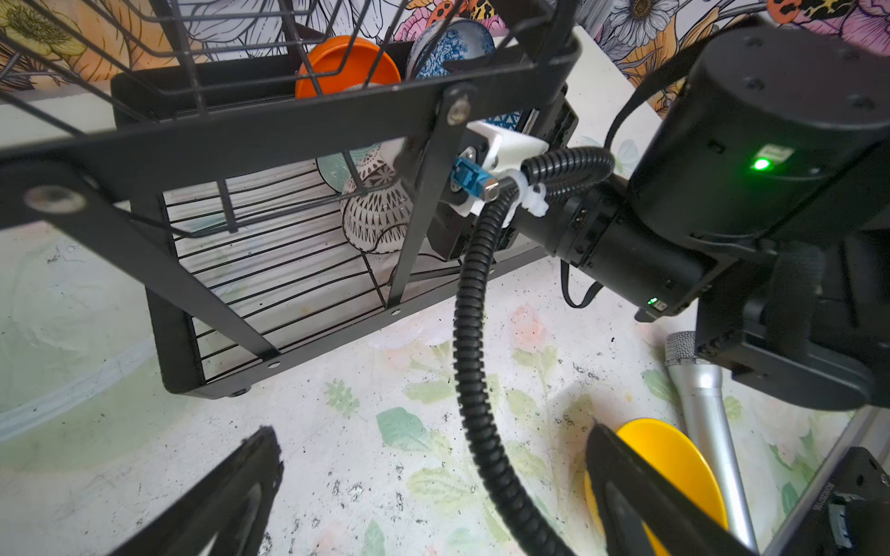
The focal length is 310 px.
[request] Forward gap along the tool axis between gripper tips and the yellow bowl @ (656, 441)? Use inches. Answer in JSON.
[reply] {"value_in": 4.7}
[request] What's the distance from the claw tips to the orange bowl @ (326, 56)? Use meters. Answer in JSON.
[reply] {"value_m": 0.319}
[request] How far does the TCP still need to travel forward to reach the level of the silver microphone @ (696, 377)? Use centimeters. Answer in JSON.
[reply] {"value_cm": 17.5}
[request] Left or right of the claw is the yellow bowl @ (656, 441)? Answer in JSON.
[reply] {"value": "right"}
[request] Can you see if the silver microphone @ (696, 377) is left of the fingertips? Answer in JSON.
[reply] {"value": false}
